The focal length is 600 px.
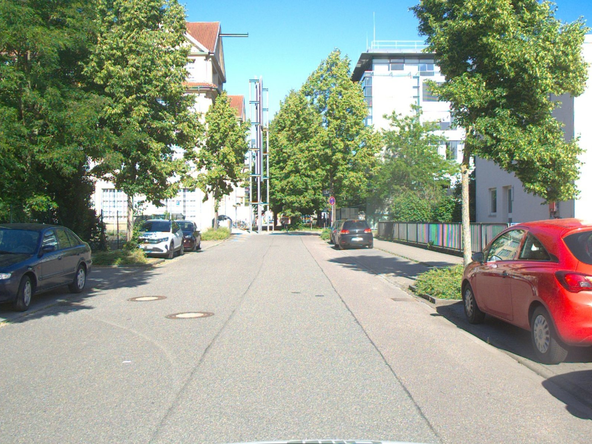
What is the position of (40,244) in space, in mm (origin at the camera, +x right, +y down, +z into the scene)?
(-5530, 453, 13024)

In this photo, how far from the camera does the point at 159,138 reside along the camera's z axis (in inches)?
898

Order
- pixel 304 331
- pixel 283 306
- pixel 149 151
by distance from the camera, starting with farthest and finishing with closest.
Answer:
pixel 149 151 → pixel 283 306 → pixel 304 331

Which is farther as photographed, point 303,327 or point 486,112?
point 486,112

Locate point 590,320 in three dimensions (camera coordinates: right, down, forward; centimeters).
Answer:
(293, 93, 592)

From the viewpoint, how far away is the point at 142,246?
23368 millimetres

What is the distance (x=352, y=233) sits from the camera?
98.3ft

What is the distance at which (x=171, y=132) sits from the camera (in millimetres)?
22079

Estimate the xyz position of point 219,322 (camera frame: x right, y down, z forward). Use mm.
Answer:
(-1131, 1409, 8816)

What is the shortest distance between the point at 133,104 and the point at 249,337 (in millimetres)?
14251

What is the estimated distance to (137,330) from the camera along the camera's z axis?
8330 millimetres

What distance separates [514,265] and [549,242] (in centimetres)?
69

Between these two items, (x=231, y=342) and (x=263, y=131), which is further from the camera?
(x=263, y=131)

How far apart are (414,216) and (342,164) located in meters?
9.98

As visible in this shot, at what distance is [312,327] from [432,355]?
213cm

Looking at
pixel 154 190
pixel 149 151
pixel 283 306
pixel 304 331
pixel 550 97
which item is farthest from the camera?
pixel 154 190

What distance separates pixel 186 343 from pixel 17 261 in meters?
4.64

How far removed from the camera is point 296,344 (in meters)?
7.31

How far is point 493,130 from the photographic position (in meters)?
11.8

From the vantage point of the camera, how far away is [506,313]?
7.62m

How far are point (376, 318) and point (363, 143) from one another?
3741 centimetres

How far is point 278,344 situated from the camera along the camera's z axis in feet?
24.0

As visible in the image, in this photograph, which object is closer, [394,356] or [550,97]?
[394,356]
